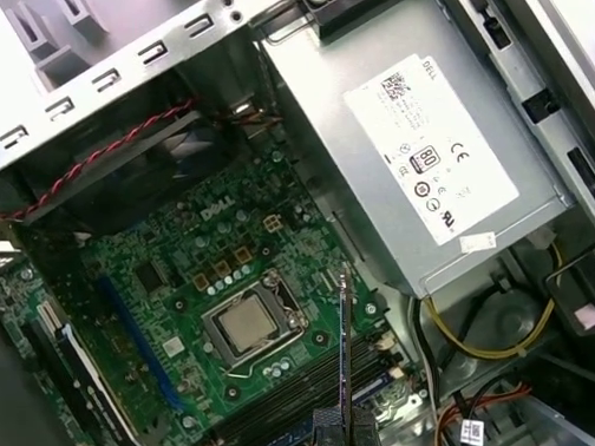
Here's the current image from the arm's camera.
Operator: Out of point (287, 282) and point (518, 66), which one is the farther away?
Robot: point (287, 282)
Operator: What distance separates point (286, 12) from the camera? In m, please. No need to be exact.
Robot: approximately 0.21 metres
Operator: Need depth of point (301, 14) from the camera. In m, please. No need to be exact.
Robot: approximately 0.21 metres
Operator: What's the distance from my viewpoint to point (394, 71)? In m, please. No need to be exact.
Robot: approximately 0.21 metres
